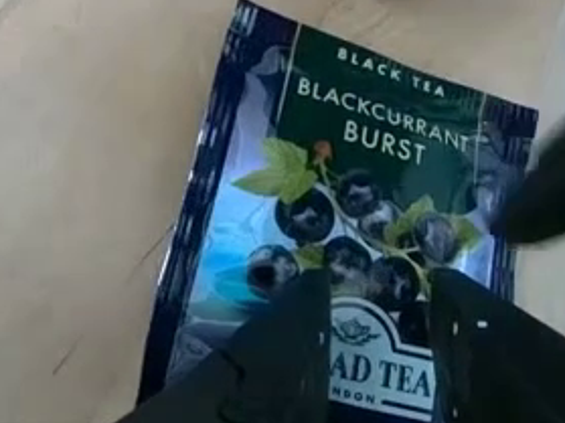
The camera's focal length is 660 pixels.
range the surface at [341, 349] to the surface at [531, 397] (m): 0.04
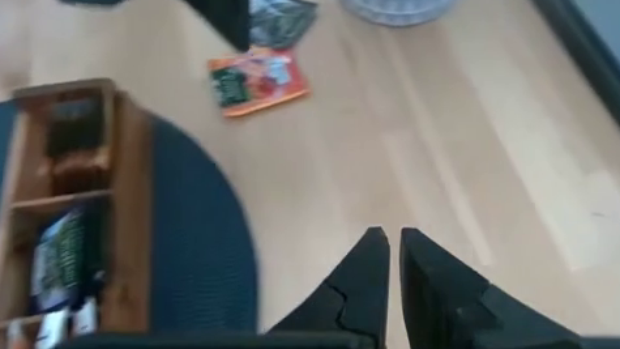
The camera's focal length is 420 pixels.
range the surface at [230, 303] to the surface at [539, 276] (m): 0.22
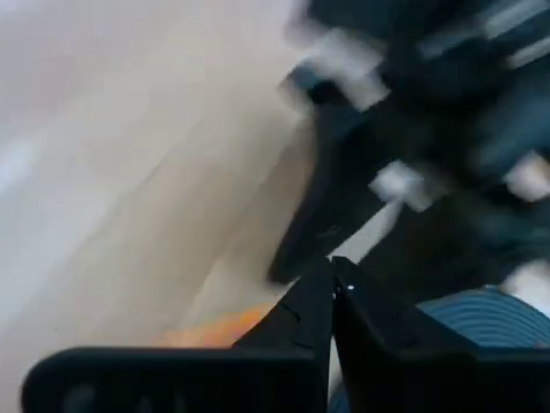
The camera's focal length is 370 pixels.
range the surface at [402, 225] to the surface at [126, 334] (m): 0.11
